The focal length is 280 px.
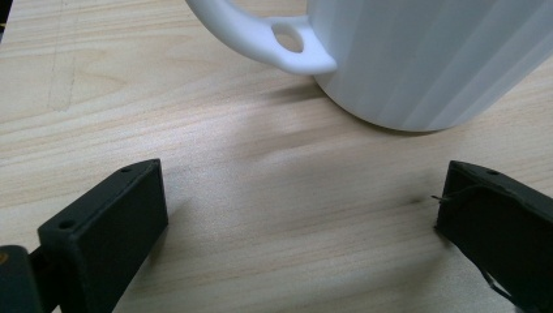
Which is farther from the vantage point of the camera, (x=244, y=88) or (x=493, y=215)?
(x=244, y=88)

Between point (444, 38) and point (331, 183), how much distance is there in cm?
5.7

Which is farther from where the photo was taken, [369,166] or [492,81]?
[369,166]

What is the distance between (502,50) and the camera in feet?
0.226

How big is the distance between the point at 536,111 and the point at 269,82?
0.113 metres

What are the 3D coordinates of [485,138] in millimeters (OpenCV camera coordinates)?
(84, -7, 112)

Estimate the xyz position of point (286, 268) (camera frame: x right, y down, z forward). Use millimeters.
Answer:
(3, 36, 92)

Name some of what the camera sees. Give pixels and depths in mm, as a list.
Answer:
- white ribbed mug [432,59]: 74 mm

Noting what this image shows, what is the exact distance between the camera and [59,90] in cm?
12.5

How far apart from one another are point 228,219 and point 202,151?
2.9 centimetres

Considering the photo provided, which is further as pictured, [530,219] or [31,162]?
[31,162]

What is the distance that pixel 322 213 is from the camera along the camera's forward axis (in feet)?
0.327

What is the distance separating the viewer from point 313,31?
0.324ft

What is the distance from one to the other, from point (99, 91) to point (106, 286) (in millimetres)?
94

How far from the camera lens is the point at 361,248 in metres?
0.094

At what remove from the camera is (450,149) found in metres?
0.110

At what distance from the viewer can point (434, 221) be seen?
0.098m

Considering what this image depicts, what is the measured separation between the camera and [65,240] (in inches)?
2.06
